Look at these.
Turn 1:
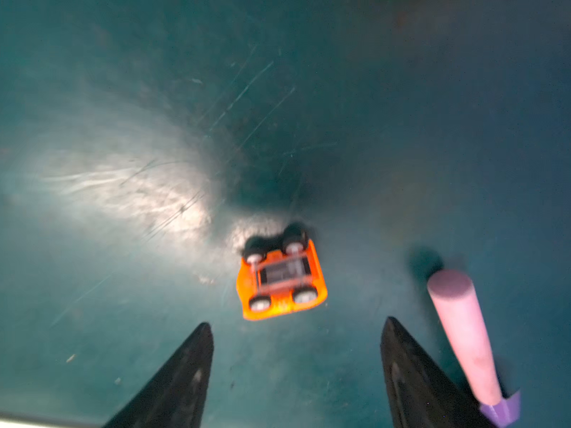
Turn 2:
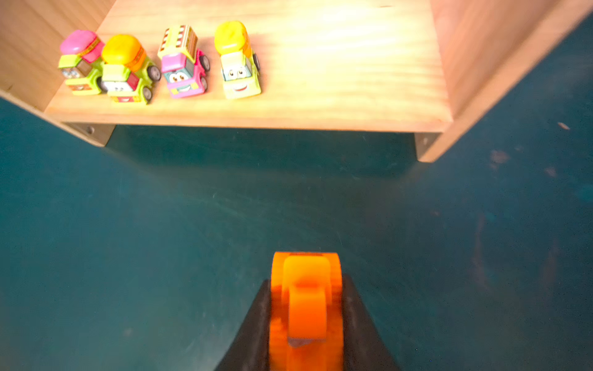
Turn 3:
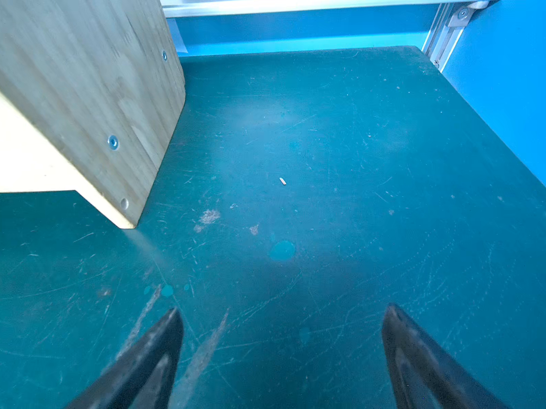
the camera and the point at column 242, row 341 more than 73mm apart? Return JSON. {"answer": true}
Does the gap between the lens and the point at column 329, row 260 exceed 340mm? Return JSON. {"answer": false}
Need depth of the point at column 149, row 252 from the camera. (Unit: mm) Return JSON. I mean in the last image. {"answer_mm": 184}
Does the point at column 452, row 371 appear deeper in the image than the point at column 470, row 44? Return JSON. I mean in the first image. {"answer": true}
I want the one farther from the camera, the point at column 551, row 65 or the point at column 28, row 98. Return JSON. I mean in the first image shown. {"answer": "point at column 551, row 65"}
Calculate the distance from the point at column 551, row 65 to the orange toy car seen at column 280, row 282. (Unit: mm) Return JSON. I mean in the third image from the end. {"answer_mm": 188}
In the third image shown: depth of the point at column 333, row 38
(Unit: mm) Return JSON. {"answer_mm": 349}
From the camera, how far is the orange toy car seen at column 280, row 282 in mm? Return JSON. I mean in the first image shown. {"answer_mm": 120}
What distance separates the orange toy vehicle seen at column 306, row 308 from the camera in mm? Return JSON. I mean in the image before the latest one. {"answer_mm": 70}
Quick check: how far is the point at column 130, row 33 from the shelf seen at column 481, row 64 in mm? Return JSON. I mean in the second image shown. {"answer_mm": 343}
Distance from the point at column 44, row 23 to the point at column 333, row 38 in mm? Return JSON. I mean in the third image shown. {"answer_mm": 358}
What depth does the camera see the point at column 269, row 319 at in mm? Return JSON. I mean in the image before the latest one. {"answer_mm": 76}
